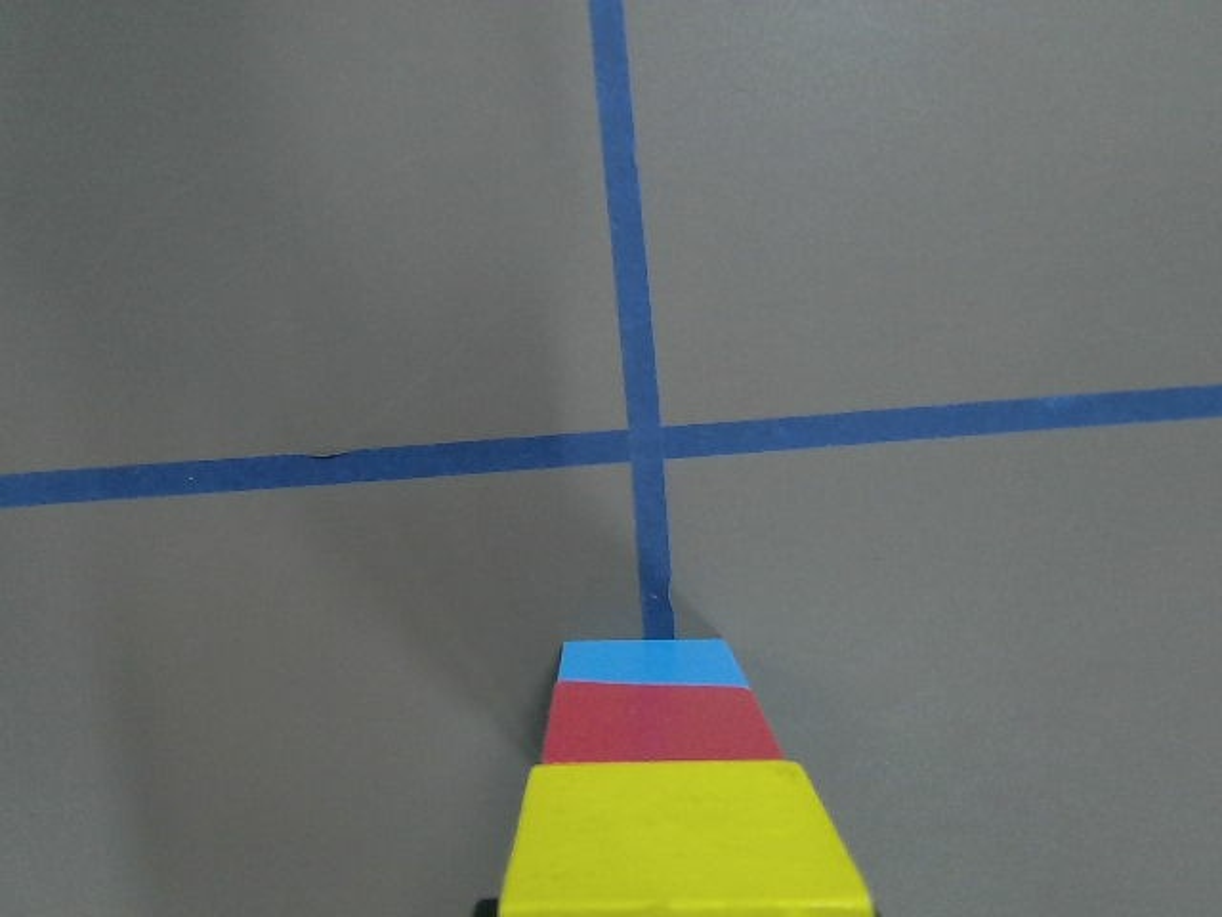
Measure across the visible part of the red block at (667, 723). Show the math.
Real size ≈ 4.9 cm
Edge pixels: (548, 723), (766, 723)
Apparent size = 766 - 548 = 218 px
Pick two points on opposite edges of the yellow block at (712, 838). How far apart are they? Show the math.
Real size ≈ 5.3 cm
Edge pixels: (516, 838), (839, 838)
Apparent size = 839 - 516 = 323 px
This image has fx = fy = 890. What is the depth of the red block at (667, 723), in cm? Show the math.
Depth = focal length * real size / apparent size = 890 * 4.9 / 218 = 20.0 cm
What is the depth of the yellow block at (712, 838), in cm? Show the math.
Depth = focal length * real size / apparent size = 890 * 5.3 / 323 = 14.6 cm
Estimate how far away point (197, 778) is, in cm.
27.5
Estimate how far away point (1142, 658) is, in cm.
27.7
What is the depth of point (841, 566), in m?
0.274
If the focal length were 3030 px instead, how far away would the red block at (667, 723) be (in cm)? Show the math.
Depth = focal length * real size / apparent size = 3030 * 4.9 / 218 = 68.1 cm
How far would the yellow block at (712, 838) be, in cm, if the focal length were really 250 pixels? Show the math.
Depth = focal length * real size / apparent size = 250 * 5.3 / 323 = 4.1 cm
